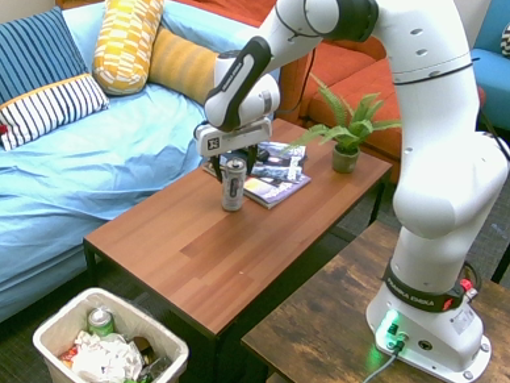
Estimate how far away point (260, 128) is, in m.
1.318
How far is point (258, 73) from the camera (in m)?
0.992
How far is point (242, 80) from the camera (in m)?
1.026
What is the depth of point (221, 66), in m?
1.176
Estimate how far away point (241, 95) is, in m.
1.044
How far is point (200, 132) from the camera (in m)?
1.274
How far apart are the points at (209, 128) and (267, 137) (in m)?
0.163
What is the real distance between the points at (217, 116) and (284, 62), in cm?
19.2
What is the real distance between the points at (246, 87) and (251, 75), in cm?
3.0
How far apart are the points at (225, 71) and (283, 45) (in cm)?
23.9
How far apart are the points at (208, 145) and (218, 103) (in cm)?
20.7
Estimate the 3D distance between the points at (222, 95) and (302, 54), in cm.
18.6
